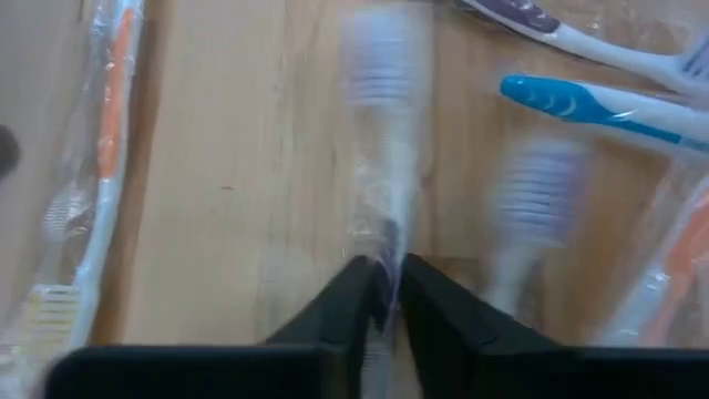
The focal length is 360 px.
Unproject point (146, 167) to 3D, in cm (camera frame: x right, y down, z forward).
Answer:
(-6.4, -1.1, 10.9)

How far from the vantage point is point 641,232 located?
0.096 metres

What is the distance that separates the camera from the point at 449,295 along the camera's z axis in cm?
7.7

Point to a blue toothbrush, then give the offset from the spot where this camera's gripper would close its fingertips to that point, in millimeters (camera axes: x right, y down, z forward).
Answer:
(598, 105), offset (55, -45, -13)

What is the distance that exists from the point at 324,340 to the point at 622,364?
40mm

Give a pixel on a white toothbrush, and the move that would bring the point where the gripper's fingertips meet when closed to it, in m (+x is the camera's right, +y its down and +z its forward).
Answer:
(382, 133), offset (-0.003, -0.039, -0.007)

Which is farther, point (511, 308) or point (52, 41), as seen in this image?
point (52, 41)

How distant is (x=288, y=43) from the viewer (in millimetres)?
110

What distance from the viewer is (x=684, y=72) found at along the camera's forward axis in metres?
0.097

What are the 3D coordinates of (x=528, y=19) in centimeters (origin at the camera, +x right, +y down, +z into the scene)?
(5.0, -5.3, 10.2)

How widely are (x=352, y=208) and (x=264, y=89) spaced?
46 mm

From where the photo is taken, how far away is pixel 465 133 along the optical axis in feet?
0.334

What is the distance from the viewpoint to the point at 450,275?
0.098 metres

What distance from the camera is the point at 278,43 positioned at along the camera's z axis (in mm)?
111

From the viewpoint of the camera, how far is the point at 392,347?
9.4 cm

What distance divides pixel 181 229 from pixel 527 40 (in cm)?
11.6

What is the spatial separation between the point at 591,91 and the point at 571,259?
0.151 ft
